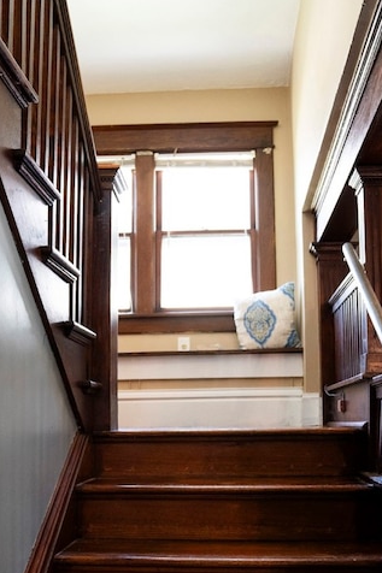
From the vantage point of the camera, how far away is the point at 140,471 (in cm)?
219

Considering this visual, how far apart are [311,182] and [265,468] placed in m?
1.94

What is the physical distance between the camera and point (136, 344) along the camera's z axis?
170 inches

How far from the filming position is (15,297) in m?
1.56

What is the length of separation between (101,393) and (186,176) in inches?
109

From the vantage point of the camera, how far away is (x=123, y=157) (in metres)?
4.79

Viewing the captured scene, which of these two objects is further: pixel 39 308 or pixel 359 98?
pixel 359 98

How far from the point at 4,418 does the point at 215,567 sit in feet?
2.43

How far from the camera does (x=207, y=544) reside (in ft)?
6.02

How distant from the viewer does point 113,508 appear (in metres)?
1.94

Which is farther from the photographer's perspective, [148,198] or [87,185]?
[148,198]

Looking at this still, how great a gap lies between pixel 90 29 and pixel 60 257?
3008mm

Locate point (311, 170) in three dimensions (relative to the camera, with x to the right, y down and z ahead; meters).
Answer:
(0.68, -0.63, 3.50)

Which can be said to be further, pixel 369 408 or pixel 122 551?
pixel 369 408

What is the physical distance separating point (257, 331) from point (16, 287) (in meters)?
2.61

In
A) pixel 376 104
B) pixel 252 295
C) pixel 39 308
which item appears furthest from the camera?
pixel 252 295

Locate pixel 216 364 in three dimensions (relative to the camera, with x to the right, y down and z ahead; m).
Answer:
(0.17, 0.53, 4.03)

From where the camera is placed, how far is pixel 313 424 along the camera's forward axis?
365cm

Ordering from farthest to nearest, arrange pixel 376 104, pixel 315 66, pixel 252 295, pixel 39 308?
1. pixel 252 295
2. pixel 315 66
3. pixel 376 104
4. pixel 39 308

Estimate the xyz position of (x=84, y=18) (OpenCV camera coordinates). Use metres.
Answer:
(-0.69, -1.72, 4.30)

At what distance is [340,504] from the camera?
6.25 feet

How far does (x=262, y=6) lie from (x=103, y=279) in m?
2.59

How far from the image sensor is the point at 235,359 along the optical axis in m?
3.99
